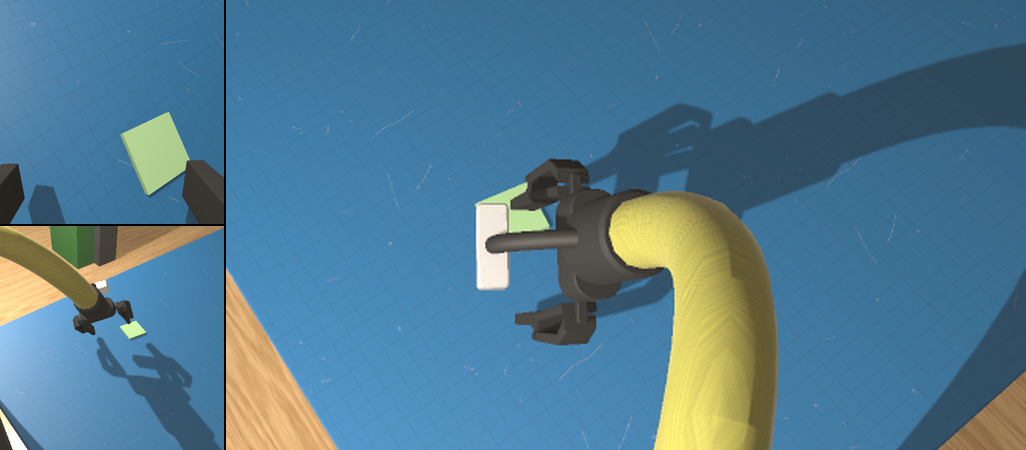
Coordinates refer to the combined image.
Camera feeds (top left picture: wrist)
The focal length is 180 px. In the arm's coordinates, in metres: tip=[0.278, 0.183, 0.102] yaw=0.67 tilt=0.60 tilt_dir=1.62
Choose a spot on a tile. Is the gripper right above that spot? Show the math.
Tile: at (155, 152)
Going straight down, the gripper lands at: (84, 173)
Gap right in the picture ≈ 0.061 m
Gap up in the picture ≈ 0.014 m
Picture right, in the arm's axes = (cos(yaw), sin(yaw)) = (cos(0.67), sin(0.67)) = (0.784, 0.621)
Picture up, in the arm's axes = (-sin(yaw), cos(yaw)) = (-0.621, 0.784)
Move = gap right × picture right + gap up × picture up = 0.061 × (0.784, 0.621) + 0.014 × (-0.621, 0.784) = (0.039, 0.049) m
Target = tip + move = (0.278, 0.183) + (0.039, 0.049) = (0.317, 0.232) m
Distance to move = √(0.039² + 0.049²) = 0.063 m
Lined up (within 0.02 m)? 0.063 ≥ 0.02, so no
